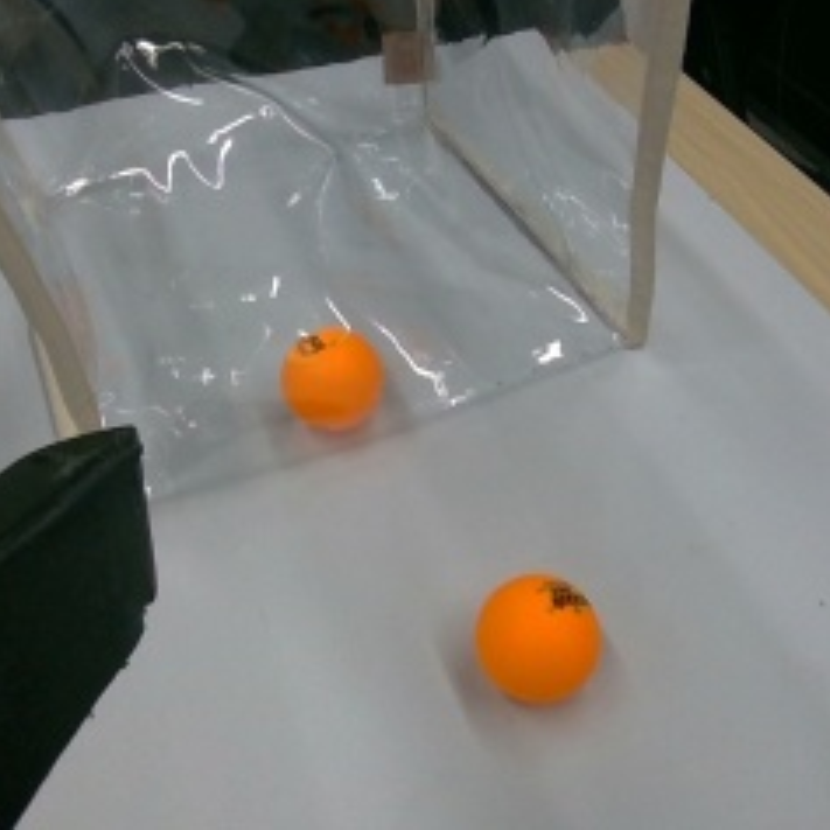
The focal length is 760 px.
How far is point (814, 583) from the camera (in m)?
0.283
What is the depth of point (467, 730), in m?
0.243
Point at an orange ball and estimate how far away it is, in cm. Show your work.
Position in the image: (541, 639)
Edge pixels: (539, 572), (539, 702)
Apparent span = 702 - 572 = 130 px
Actual span ≈ 3.9 cm
Depth = focal length · actual span / apparent span = 760 · 3.9 / 130 = 22.8 cm
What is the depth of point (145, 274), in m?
0.358
